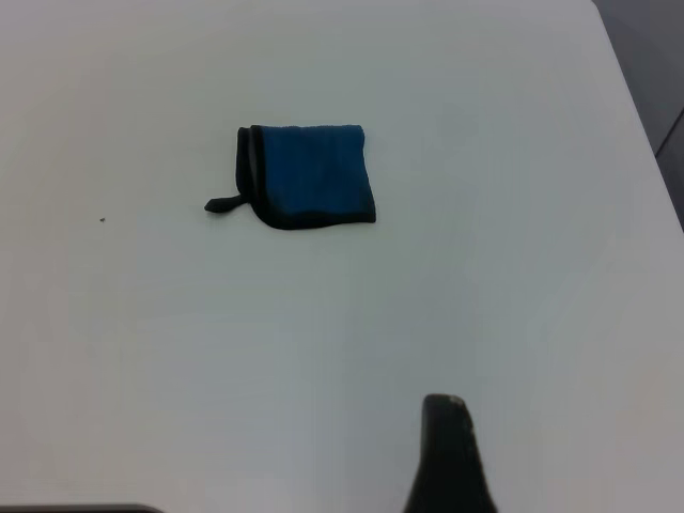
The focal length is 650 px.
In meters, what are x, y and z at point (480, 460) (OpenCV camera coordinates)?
(0.103, 0.141, 0.466)

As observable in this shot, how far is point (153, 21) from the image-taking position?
705 millimetres

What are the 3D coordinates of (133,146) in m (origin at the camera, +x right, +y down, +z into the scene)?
(-0.190, -0.108, 0.611)

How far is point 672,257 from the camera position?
0.566m

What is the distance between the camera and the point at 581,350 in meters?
0.515

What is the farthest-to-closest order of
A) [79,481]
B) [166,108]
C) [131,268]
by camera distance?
[166,108]
[131,268]
[79,481]

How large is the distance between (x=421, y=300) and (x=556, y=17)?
405 millimetres

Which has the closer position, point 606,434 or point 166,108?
point 606,434

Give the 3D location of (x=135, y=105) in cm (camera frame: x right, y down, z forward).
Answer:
(-19.6, -15.3, 63.8)

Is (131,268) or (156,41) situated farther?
(156,41)

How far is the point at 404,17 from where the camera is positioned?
724 mm

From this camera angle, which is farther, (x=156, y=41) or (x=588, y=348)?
(x=156, y=41)

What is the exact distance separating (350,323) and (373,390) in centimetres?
5.9

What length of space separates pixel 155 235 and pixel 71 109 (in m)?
0.177

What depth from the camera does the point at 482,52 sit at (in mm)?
698

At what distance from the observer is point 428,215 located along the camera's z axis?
1.905ft

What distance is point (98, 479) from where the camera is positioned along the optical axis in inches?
17.78

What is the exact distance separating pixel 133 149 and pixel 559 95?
16.74 inches

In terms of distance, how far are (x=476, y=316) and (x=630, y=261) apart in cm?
14.9

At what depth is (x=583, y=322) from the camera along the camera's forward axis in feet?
1.734

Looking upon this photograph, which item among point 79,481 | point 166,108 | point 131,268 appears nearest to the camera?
point 79,481

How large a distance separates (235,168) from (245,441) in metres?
0.253

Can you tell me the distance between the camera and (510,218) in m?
0.582
